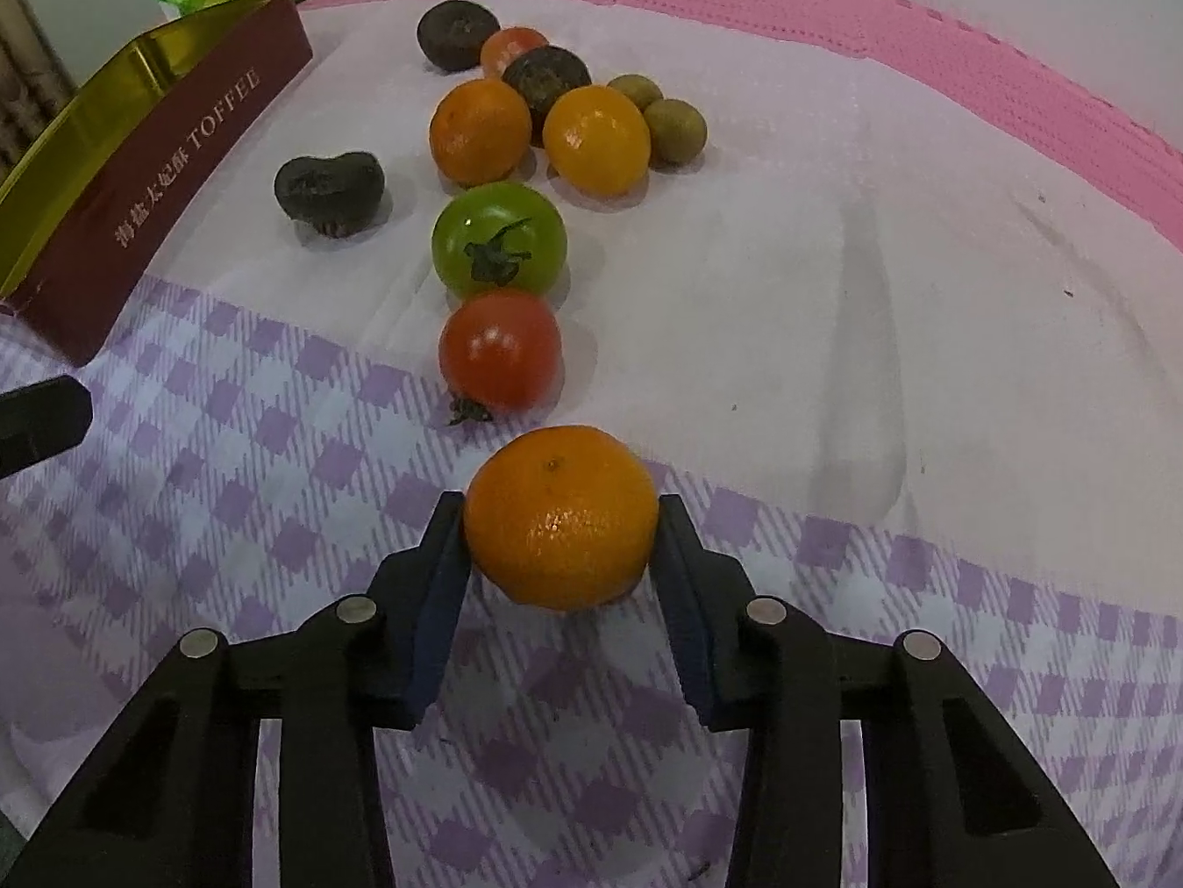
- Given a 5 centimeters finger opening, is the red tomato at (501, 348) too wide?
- No
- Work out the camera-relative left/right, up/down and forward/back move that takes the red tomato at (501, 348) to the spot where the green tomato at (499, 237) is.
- 0.2 centimeters left, 2.9 centimeters up, 1.0 centimeters forward
